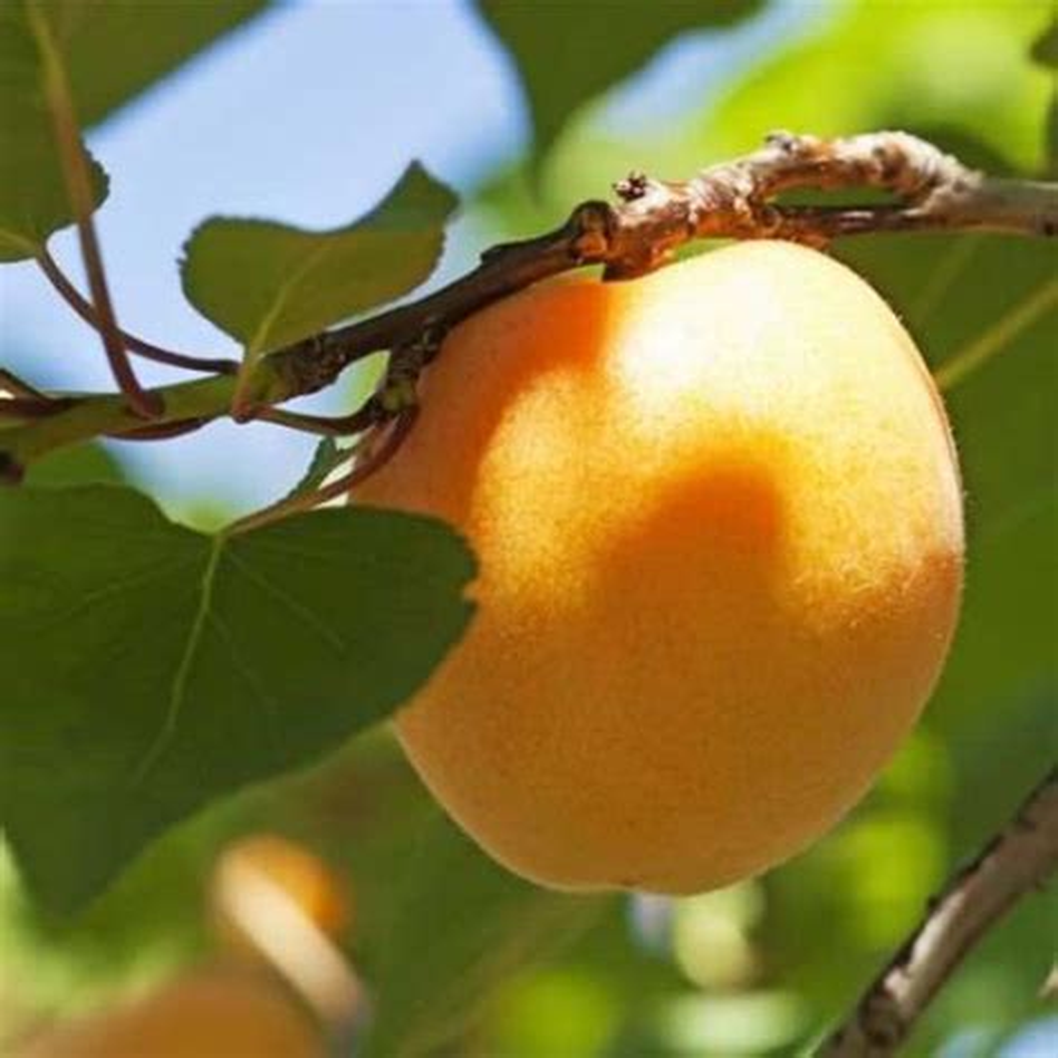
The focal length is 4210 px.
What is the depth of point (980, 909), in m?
0.38
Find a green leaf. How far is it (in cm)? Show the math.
Pixel: (315, 266)
Edges: (193, 302), (451, 210)
Size in the image = sqrt((451 - 193)^2 + (302 - 210)^2) = 274 px
Physical size: about 2.1 cm
Distance from the camera = focal length * physical size / size in the image = 4210 * 2.1 / 274 = 32.3 cm
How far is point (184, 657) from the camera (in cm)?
31.8
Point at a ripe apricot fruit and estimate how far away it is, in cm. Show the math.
Pixel: (681, 563)
Edges: (597, 885), (762, 242)
Size in the image = sqrt((762 - 597)^2 + (885 - 242)^2) = 664 px
Physical size: about 5.0 cm
Distance from the camera = focal length * physical size / size in the image = 4210 * 5.0 / 664 = 31.7 cm
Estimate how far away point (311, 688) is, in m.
0.31
